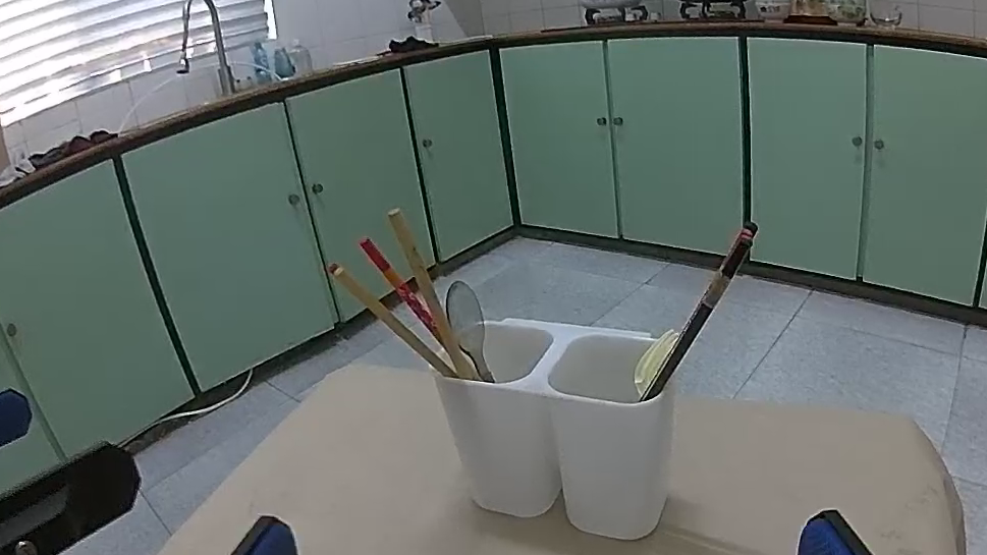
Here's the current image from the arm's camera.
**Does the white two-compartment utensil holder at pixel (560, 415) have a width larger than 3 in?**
yes

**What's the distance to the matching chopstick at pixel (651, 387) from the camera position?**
around 13.7 in

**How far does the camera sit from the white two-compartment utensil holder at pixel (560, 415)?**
around 14.2 in

